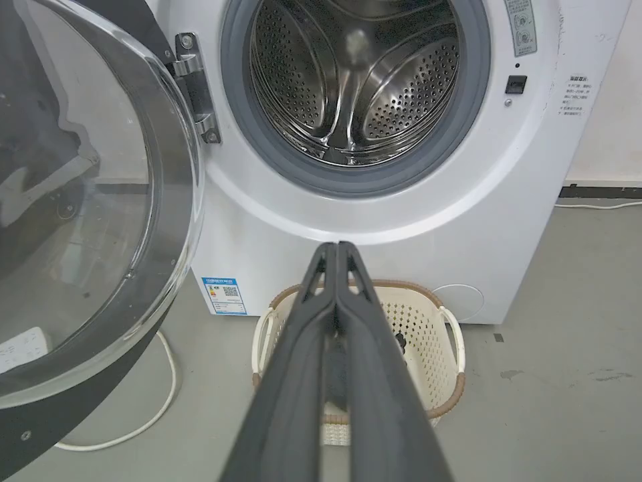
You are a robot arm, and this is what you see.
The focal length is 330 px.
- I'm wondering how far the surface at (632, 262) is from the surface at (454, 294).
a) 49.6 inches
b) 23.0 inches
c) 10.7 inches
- b
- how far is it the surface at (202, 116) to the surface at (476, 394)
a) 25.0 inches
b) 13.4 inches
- a
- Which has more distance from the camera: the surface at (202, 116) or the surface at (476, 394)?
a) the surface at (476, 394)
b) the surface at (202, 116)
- a
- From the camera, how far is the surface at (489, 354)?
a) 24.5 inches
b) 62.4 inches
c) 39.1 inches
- a
